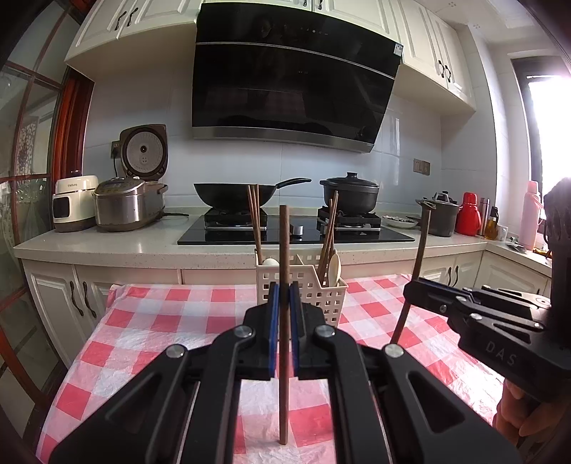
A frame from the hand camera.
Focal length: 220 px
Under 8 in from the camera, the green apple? No green apple in view.
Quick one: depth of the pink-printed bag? Not visible.
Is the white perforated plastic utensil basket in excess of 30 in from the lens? No.
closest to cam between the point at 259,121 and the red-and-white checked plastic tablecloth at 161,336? The red-and-white checked plastic tablecloth at 161,336.
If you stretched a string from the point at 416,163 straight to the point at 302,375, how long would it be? 61.5 in.
